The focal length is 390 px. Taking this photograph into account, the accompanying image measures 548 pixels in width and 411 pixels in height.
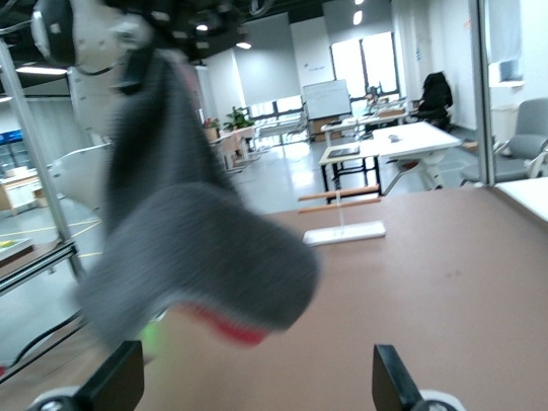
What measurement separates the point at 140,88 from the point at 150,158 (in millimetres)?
51

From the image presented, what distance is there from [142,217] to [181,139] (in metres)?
0.063

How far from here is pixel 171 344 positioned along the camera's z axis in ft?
2.551

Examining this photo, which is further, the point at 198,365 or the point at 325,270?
the point at 325,270

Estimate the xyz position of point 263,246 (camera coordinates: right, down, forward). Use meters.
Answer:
(-0.005, 0.022, 0.210)

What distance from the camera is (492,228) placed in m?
1.000

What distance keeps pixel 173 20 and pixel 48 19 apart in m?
0.128

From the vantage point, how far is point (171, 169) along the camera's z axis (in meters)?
0.247

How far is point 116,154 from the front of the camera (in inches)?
9.96

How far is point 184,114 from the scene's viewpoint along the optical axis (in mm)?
261

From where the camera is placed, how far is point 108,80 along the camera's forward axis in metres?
0.361

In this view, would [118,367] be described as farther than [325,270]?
No

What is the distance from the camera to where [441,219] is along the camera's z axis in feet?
3.738

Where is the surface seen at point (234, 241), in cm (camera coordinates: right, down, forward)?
(-2.1, 1.9, 20.7)

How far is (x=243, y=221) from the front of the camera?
21.2 cm

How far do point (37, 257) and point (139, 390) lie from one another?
5.776 feet

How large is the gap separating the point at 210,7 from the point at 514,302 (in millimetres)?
683

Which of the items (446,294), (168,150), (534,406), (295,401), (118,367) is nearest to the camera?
(118,367)

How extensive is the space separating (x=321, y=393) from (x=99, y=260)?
45.5 centimetres

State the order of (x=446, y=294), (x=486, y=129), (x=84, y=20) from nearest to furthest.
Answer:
(x=84, y=20), (x=446, y=294), (x=486, y=129)

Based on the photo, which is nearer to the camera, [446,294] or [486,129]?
[446,294]

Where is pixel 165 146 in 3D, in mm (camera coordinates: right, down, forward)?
(-69, -38, 253)

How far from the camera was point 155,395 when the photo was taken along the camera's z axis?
63.6 cm
